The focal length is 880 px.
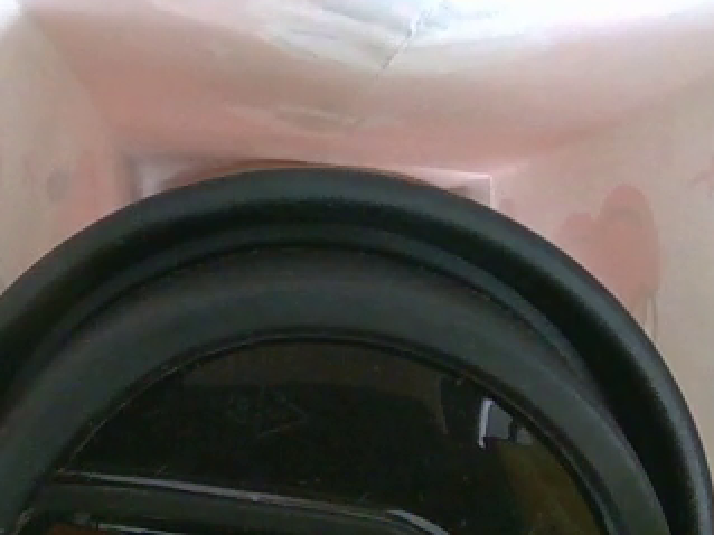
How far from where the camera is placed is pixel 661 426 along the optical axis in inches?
3.72

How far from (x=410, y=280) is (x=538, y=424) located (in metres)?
0.02

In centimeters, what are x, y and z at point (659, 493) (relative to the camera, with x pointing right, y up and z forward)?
(3.2, -2.4, 9.5)

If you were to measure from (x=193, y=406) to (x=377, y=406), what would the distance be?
0.02 m

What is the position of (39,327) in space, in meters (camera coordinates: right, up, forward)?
(-0.033, -0.006, 0.088)

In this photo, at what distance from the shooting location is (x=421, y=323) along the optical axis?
0.08 metres

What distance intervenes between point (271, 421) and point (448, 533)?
19 millimetres

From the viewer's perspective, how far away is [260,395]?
7.8cm

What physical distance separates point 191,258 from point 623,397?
48mm

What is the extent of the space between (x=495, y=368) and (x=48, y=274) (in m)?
0.04

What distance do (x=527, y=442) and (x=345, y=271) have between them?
0.074ft

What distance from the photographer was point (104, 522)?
76 millimetres

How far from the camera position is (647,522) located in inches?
3.16

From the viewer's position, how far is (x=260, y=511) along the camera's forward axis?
0.08 metres

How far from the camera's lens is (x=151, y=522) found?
0.249 feet

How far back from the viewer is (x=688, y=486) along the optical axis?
0.10 metres

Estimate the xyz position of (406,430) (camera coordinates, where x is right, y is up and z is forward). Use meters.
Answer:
(0.004, -0.015, 0.079)

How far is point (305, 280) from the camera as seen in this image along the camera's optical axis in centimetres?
7.7
